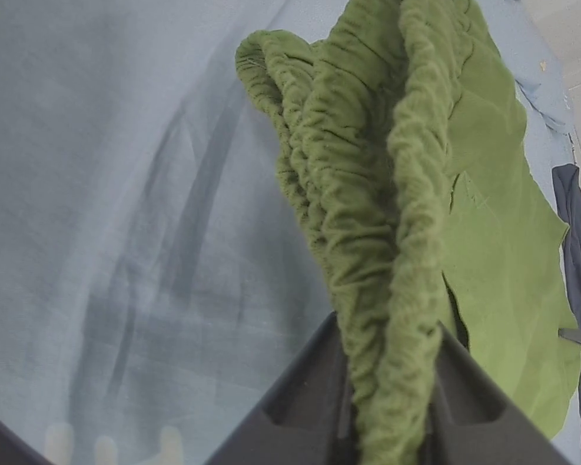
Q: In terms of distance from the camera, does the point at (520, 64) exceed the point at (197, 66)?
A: Yes.
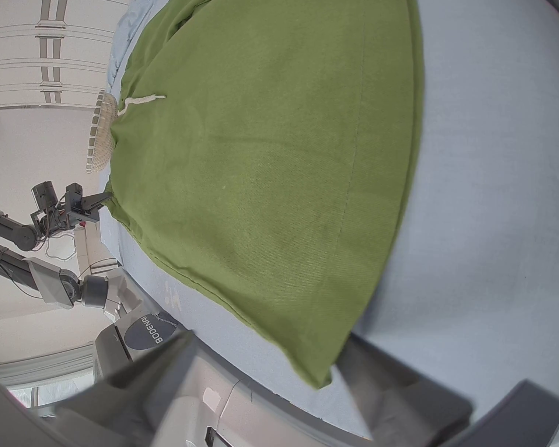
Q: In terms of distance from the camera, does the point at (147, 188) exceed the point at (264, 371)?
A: Yes.
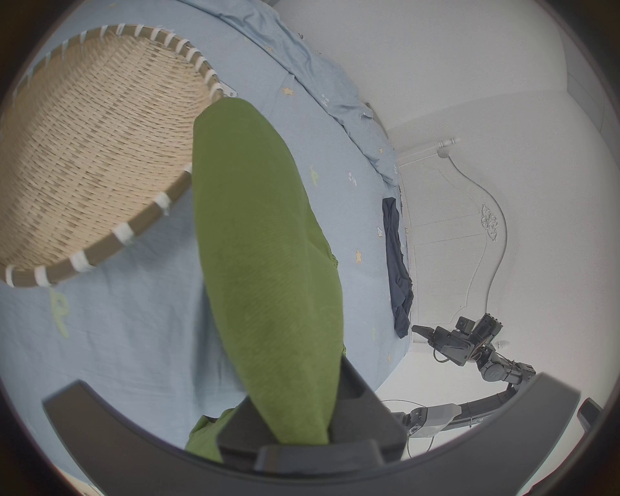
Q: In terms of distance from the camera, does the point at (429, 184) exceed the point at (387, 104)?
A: No.
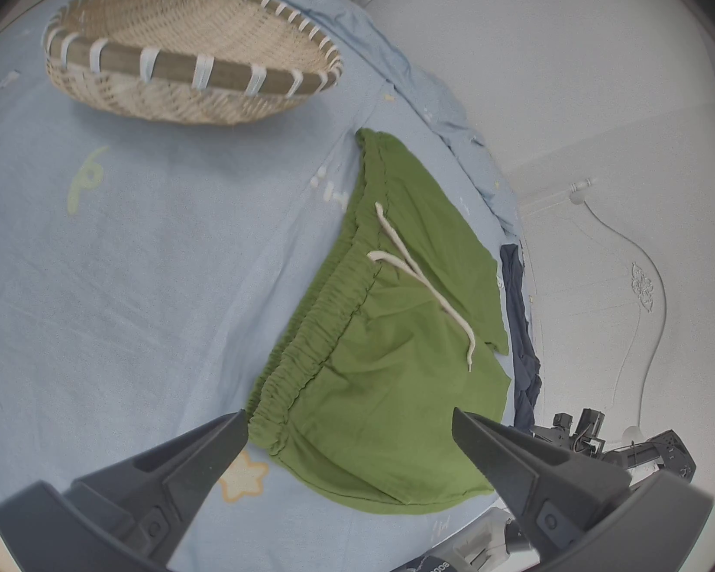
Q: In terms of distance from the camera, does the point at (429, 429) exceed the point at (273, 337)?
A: Yes.
